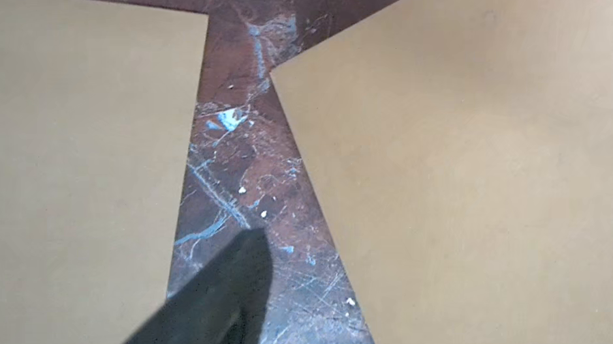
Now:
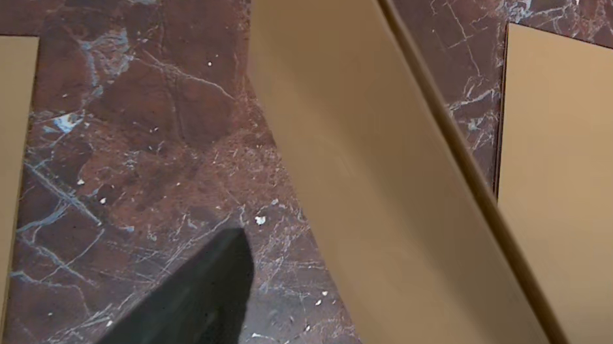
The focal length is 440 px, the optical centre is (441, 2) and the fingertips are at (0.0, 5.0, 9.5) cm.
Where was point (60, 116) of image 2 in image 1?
[225, 111]
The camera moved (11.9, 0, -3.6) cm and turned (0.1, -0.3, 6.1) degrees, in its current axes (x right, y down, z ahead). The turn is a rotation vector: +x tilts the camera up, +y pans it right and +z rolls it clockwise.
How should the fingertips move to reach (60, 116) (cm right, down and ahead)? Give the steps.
In image 1: (225, 111)
Lens distortion: small
Without the rotation = (225, 111) rotated by (-0.1, 0.3, -6.1) degrees = (241, 134)
Disparity in x = 241 − 60 = 181 px
Pixels from centre = 241 − 441 = -200 px
Depth = (focal length × move right − pixels from centre × move ahead) ÷ disparity = (440 × 11.9 − (-200) × (-3.6)) ÷ 181 = (5236 − 720) ÷ 181 = 4516 ÷ 181 = 25.0 cm
Right of the camera ≈ -21.8 cm
Down from the camera ≈ 6.1 cm
Offset = (right, down, depth) − fingertips = (-21.8, 6.1, 25.0) − (0.0, 5.0, 9.5) = (-21.8, 1.1, 15.5) cm
Between the fingers? no
